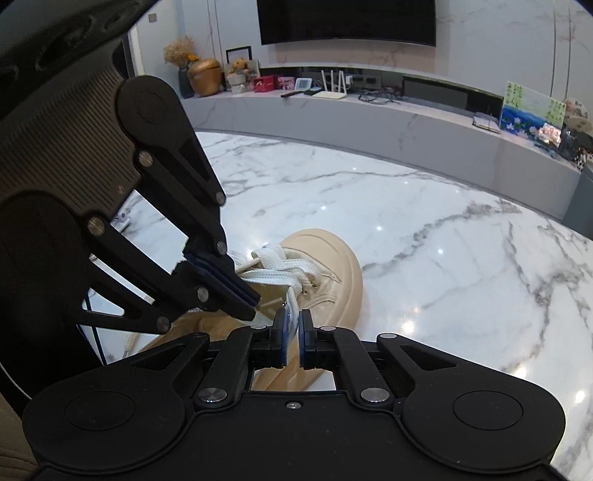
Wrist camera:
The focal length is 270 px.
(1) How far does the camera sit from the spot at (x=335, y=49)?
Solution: 1.445 metres
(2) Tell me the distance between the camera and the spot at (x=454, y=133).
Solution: 1.157 metres
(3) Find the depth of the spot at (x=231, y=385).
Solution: 0.062 metres
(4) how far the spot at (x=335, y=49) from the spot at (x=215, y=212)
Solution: 1.845 metres
